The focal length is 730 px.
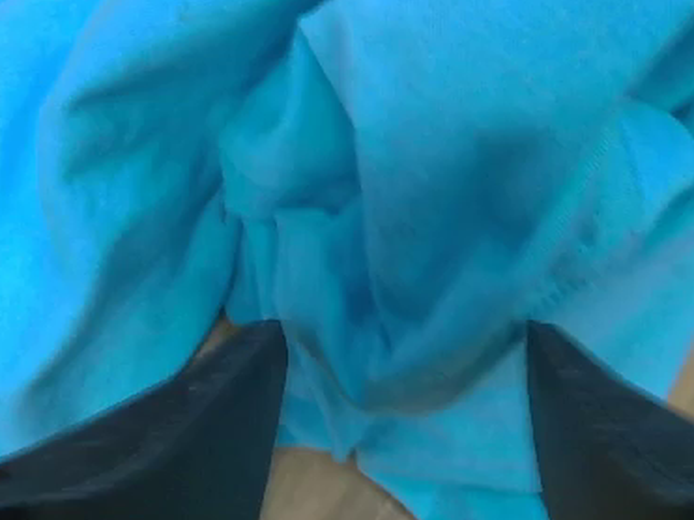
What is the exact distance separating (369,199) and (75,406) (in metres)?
0.125

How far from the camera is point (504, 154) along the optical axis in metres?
0.110

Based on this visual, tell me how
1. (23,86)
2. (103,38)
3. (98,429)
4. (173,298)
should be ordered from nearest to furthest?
1. (98,429)
2. (103,38)
3. (23,86)
4. (173,298)

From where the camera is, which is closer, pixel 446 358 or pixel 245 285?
pixel 446 358

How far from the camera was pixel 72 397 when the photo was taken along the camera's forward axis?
204mm

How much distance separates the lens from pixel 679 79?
11.5 centimetres

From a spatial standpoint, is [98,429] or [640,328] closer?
[98,429]

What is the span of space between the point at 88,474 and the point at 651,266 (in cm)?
10.7

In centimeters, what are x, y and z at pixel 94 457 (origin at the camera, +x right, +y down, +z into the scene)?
(-2.6, 2.0, 7.9)

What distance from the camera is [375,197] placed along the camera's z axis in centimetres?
12.1

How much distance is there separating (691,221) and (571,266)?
2.5cm

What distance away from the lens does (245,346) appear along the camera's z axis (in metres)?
0.122

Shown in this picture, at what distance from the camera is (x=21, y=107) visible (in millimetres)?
185

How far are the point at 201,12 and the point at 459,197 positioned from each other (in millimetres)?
66

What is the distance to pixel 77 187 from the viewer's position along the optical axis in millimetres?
171

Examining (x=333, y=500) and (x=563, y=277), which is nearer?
(x=333, y=500)

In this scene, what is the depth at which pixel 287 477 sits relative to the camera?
0.074 meters

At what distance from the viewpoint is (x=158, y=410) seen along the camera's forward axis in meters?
0.093

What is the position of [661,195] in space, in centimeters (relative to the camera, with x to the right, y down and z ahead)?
(5.4, -1.1, 12.0)

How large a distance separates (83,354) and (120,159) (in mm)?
57

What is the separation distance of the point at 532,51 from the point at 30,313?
14.4 cm

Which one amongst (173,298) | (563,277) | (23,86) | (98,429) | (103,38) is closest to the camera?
(98,429)

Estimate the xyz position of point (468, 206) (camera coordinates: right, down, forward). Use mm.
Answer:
(20, -9, 119)
